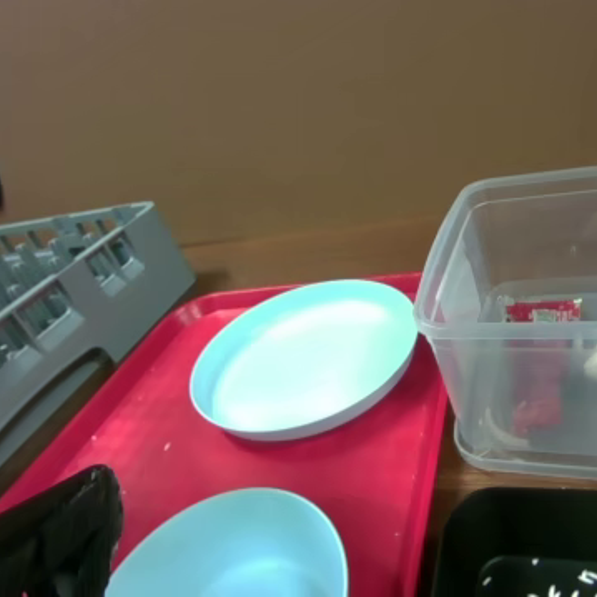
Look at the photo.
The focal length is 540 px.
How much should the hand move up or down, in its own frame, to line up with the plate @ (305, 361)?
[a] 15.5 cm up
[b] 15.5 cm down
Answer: [b]
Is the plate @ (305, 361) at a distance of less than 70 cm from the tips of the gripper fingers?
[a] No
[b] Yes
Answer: [b]
